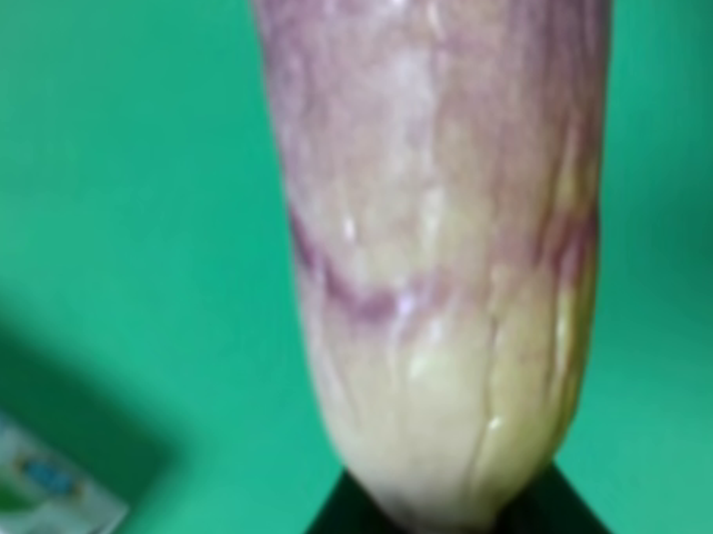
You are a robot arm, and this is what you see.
The camera is separated from the point at column 516, row 386 by 82 mm.
From the lens, the point at column 176, row 528 is about 289 mm away.
The z-distance from the camera to the point at column 392, row 376 is 83 mm.
As the crow flies, the point at column 176, row 528 to the point at column 129, row 33 is 152 mm.
The vector from the point at column 392, row 376 to the point at column 157, row 3 has a length of 244 mm.
Ranking the point at column 342, row 108 and the point at column 28, row 80 by depth, the farther comes out as the point at column 28, row 80.
